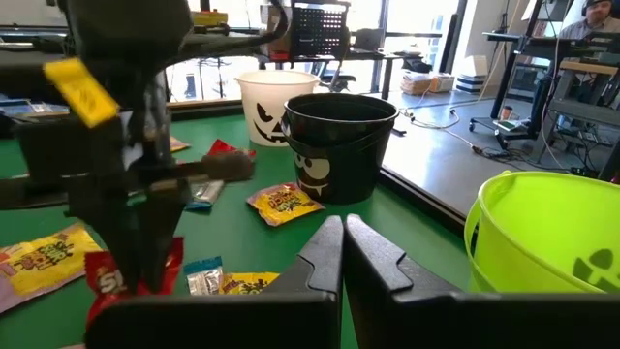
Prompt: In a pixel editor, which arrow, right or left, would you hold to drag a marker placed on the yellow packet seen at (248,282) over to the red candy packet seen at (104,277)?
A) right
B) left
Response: B)

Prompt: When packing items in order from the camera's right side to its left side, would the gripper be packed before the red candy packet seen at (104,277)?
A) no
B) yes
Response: B)

